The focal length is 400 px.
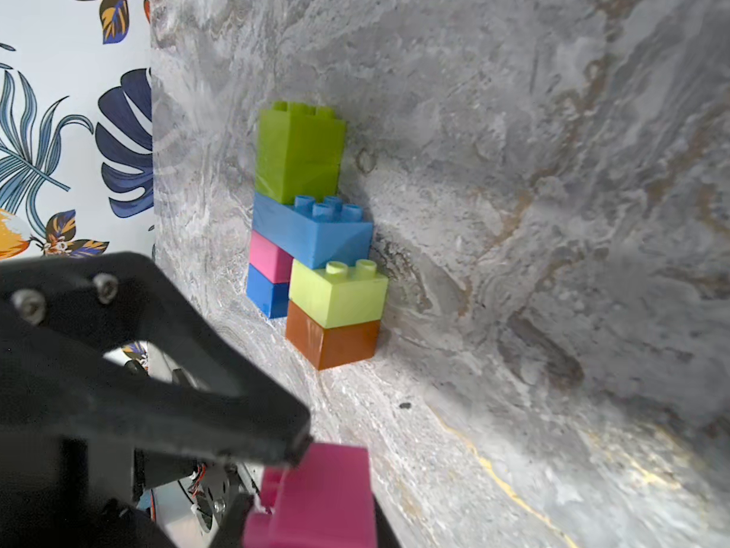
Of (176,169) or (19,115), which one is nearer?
(176,169)

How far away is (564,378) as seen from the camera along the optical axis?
12.3cm

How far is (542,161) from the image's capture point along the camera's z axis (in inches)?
4.92

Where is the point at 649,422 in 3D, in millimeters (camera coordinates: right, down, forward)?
(69, 35, 109)

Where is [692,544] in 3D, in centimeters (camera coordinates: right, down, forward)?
(7.6, 6.0, 10.4)

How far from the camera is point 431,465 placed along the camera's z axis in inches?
6.45

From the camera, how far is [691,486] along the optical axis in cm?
10.4

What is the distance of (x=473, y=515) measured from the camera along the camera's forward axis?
14.9 cm

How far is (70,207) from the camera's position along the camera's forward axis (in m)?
0.52

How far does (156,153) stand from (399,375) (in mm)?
463

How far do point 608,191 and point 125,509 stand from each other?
0.17 meters

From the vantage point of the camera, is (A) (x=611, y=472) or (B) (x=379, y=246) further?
(B) (x=379, y=246)

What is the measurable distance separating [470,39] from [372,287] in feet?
0.29

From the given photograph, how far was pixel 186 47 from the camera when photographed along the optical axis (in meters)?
0.37

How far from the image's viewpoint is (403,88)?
164 millimetres

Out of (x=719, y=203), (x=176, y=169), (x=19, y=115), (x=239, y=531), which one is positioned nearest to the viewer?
(x=239, y=531)

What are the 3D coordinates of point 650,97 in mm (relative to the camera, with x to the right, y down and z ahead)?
(66, -38, 105)

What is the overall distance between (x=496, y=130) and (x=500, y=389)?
7.8 cm

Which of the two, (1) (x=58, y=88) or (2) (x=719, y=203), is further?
(1) (x=58, y=88)

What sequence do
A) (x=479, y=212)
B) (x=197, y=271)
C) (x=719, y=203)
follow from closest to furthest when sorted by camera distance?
(x=719, y=203), (x=479, y=212), (x=197, y=271)

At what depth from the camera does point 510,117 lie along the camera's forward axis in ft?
0.43

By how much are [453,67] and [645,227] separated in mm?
77

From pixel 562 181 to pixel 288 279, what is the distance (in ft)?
0.42
